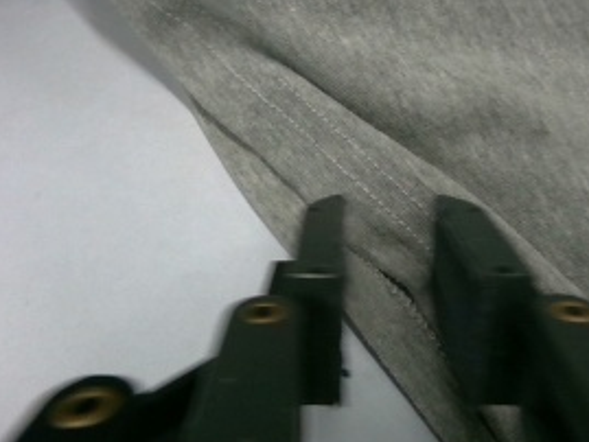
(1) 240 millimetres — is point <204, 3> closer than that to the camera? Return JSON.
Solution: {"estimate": true}
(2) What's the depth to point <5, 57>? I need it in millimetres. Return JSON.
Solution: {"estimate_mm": 157}
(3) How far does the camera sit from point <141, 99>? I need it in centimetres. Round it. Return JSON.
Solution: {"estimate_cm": 14}
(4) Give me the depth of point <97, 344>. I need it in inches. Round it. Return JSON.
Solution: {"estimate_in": 4}
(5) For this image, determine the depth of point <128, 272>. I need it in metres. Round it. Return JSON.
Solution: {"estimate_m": 0.12}
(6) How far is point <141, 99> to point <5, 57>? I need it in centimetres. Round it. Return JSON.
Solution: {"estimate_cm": 5}
